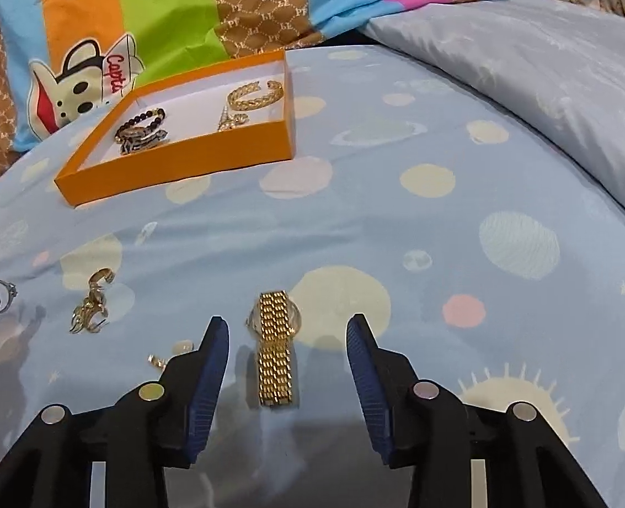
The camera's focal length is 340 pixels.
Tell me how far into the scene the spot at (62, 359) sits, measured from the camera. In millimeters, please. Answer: 147 millimeters
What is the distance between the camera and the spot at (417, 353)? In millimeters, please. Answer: 132 millimeters
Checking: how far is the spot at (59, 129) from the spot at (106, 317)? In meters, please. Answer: 0.437 meters
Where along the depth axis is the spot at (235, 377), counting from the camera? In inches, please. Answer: 5.3 inches
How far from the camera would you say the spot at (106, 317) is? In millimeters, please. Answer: 164 millimeters
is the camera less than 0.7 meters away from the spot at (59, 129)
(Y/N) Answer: Y
